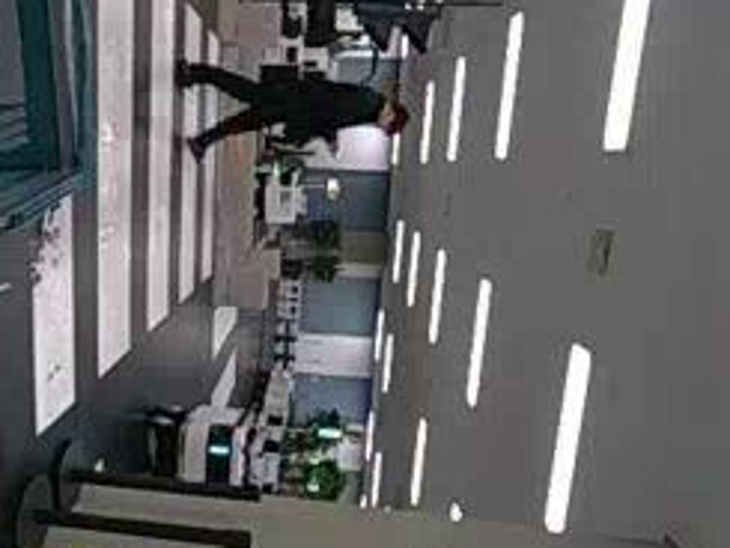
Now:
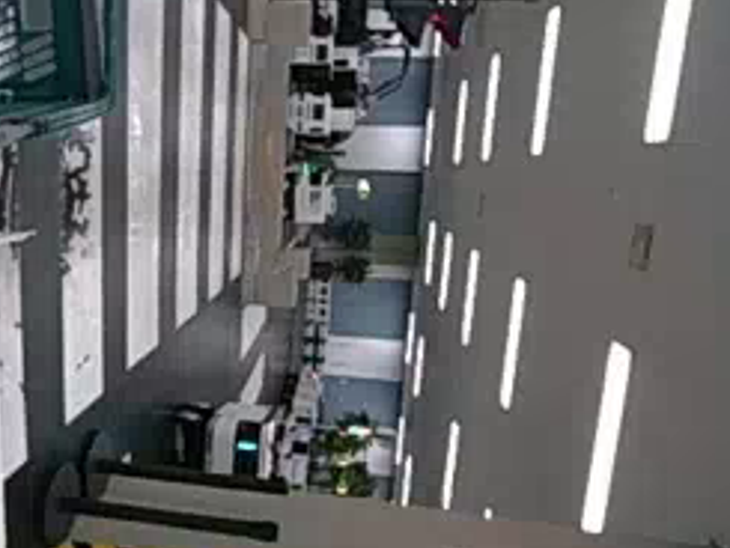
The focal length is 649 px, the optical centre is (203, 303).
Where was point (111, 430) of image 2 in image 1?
[84, 438]
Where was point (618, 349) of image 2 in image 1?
[579, 352]
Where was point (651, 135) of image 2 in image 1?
[609, 142]
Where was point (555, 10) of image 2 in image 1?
[518, 16]
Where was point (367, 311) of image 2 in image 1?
[337, 308]
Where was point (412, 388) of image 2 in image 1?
[381, 385]
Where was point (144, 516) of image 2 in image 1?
[116, 526]
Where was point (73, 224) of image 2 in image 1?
[43, 234]
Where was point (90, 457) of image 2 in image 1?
[63, 467]
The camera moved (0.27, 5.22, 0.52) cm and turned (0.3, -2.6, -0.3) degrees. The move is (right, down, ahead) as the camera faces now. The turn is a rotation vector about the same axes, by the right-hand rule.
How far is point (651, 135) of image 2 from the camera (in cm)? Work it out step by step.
Match in image 1: (609, 142)
Lens distortion: small
Corrected for the turn = (609, 142) rotated by (-0.3, 2.6, 0.3) degrees = (651, 143)
Shift in y = 143 - 135 = 8 px, too small to triangulate
Estimated depth: about 353.3 cm
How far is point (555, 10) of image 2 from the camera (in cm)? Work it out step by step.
Match in image 1: (518, 16)
Lens distortion: small
Corrected for the turn = (518, 16) rotated by (-0.3, 2.6, 0.3) degrees = (556, 15)
Shift in y = 15 - 10 = 5 px, too small to triangulate
Estimated depth: about 550.4 cm
